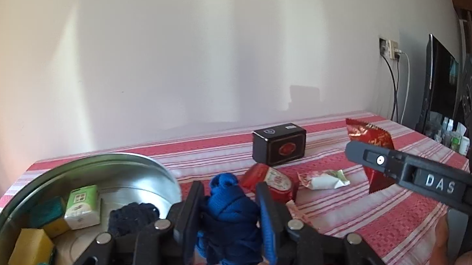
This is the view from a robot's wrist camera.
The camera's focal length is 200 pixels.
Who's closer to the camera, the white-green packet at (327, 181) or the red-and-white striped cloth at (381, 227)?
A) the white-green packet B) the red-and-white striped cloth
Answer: B
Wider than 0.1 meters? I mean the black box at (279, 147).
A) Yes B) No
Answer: B
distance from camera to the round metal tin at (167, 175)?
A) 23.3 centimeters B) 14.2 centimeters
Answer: A
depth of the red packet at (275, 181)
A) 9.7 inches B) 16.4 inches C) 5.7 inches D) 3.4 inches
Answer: A
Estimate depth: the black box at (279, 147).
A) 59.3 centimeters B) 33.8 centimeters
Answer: B
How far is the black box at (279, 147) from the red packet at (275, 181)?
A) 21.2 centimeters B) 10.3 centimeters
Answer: B
